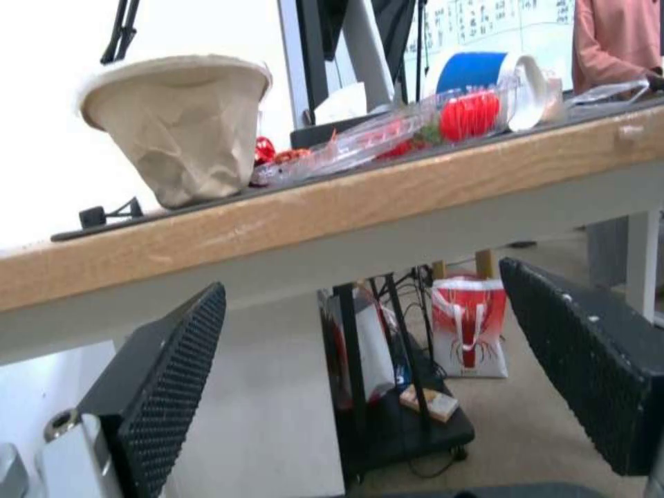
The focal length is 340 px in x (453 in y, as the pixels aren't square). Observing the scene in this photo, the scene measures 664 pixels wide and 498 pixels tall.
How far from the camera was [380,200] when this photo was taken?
7.12 inches

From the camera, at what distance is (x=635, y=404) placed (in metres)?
0.07

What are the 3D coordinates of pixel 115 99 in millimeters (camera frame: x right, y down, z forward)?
(-130, -69, 196)

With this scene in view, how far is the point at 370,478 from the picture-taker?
1.05 m

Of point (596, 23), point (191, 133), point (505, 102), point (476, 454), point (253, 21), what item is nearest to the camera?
point (191, 133)

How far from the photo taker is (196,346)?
0.10 metres

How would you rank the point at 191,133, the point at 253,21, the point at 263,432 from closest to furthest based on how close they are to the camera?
1. the point at 191,133
2. the point at 253,21
3. the point at 263,432

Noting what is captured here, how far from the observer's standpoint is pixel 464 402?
1.28m

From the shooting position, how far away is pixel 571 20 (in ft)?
8.25

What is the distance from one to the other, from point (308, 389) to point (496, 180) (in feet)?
2.58

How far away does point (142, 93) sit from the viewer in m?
0.19

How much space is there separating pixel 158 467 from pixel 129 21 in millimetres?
716

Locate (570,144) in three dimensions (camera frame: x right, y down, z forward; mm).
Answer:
(129, -45, 183)

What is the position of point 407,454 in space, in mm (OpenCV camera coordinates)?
(220, 450, 1017)

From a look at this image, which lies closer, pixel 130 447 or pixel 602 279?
pixel 130 447

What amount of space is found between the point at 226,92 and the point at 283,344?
701 mm

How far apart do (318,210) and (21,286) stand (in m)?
0.16

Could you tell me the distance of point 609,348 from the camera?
0.07m

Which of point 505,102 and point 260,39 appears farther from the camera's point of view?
point 260,39

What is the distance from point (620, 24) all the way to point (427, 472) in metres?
1.74

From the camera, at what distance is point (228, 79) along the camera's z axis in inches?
8.37

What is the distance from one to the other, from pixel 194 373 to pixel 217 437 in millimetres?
900

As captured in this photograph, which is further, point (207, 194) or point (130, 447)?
point (207, 194)
